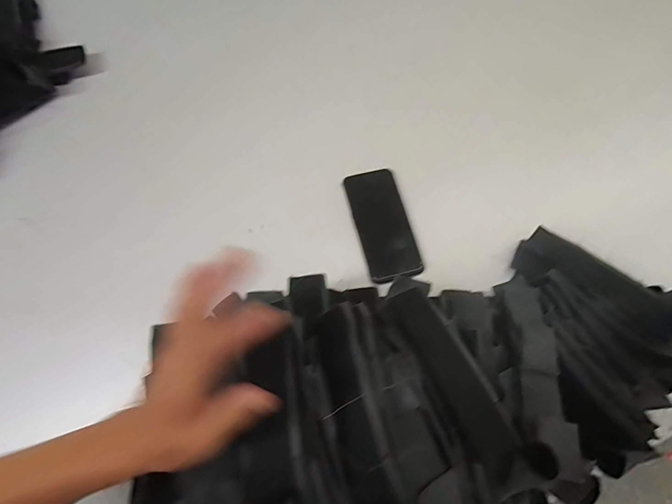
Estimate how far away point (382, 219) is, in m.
0.492
